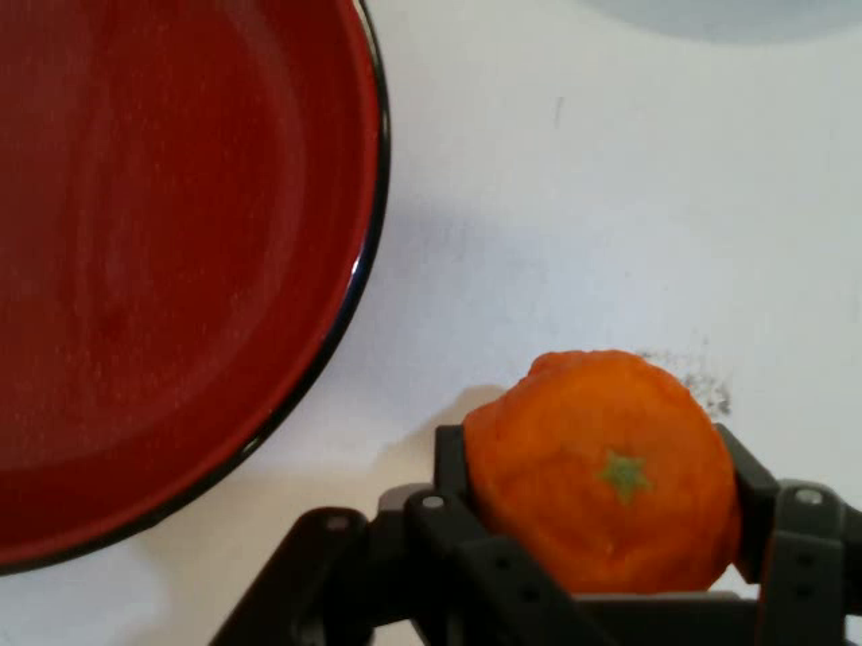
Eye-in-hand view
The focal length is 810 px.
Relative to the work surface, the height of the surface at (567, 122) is 0.0 inches.
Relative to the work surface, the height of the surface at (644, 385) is 4.2 inches.
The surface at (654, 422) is 4.4 inches above the work surface.
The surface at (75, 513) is 0.8 inches above the work surface.
